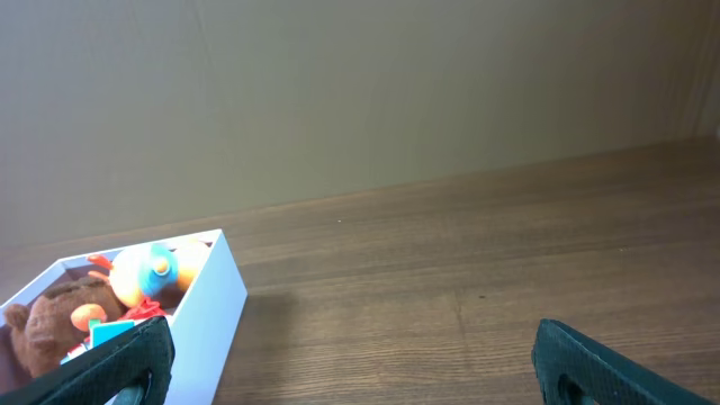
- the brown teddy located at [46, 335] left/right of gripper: Left.
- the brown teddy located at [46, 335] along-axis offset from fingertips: 14.4 centimetres.
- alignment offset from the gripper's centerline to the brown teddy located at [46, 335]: 24.8 centimetres left / 14.6 centimetres down.
